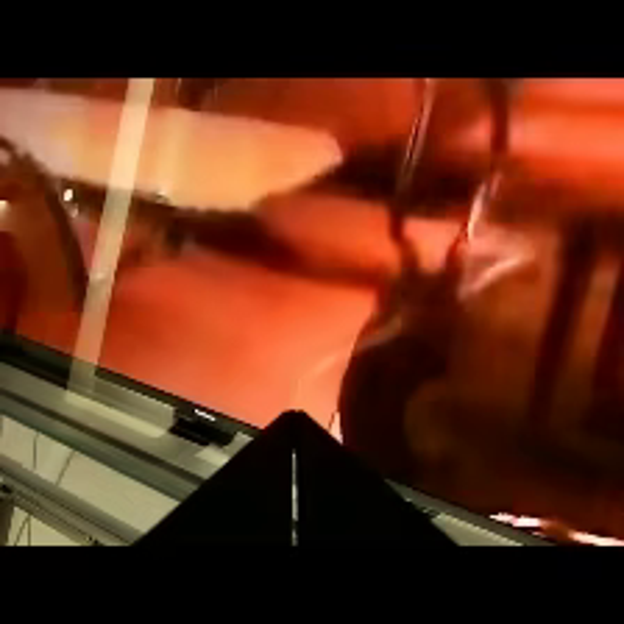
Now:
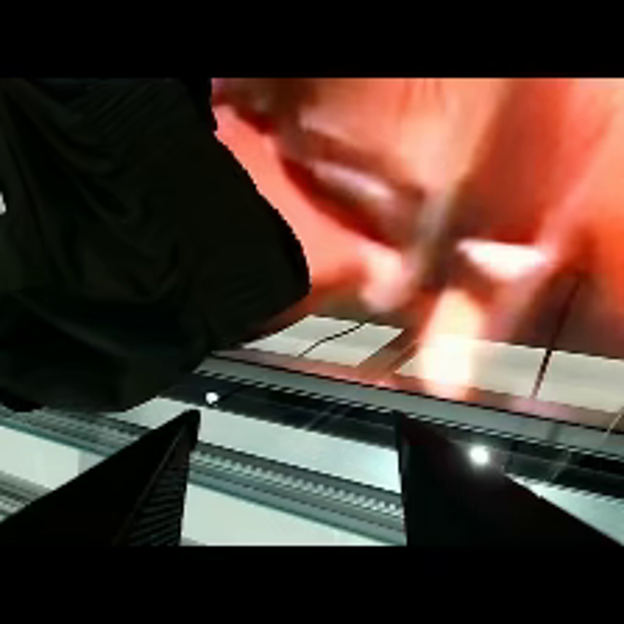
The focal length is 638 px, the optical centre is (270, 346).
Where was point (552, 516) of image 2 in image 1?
on the gripper
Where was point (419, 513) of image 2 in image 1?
on the gripper
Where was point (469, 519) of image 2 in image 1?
on the gripper
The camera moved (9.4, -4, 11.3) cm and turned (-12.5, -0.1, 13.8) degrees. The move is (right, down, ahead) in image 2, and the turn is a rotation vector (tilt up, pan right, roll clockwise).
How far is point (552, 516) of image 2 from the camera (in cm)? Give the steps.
In image 1: it moves with the camera, so can't triangulate
Depth ≈ 10.9 cm
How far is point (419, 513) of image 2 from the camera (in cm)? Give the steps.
In image 1: it moves with the camera, so can't triangulate
Depth ≈ 14.3 cm
